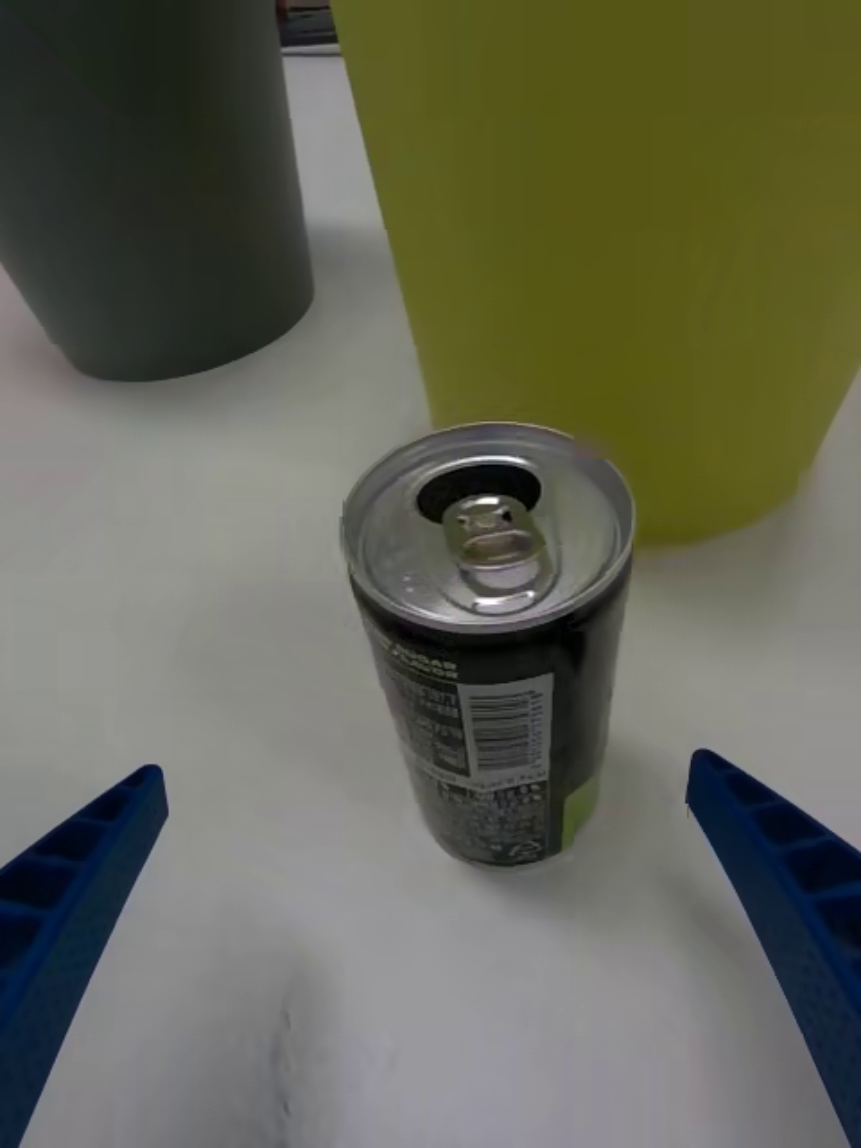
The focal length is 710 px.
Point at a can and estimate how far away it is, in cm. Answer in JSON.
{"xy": [490, 639], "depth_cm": 11.0}
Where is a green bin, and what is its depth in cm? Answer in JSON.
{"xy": [628, 232], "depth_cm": 16.9}
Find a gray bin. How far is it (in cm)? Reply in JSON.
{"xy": [155, 180], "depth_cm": 30.5}
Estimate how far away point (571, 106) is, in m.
0.150
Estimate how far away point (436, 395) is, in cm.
26.2
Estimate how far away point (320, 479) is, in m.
0.302
